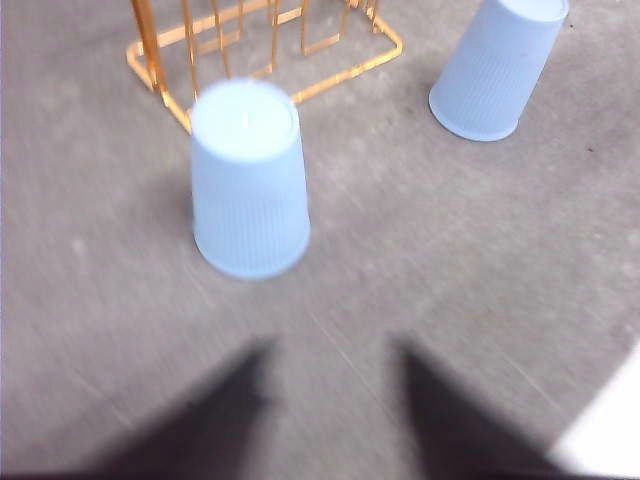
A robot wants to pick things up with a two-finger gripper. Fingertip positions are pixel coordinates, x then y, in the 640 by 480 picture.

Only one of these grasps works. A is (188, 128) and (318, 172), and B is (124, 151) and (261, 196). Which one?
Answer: A

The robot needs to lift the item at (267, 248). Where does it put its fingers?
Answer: [[172, 170], [318, 162]]

